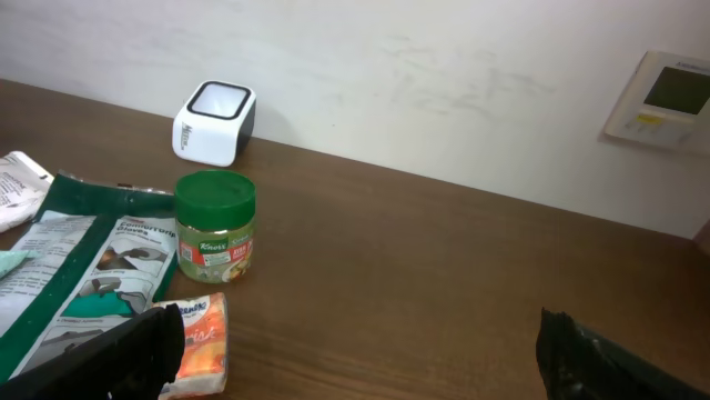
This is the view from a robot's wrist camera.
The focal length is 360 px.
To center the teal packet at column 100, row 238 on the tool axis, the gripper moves 23 cm left and 9 cm down.
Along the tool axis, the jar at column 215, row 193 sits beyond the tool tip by 20 cm.
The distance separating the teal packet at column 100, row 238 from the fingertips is 32 cm.
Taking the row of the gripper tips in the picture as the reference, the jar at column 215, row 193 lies above it.
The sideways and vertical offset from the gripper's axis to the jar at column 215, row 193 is 12 cm left and 5 cm down.
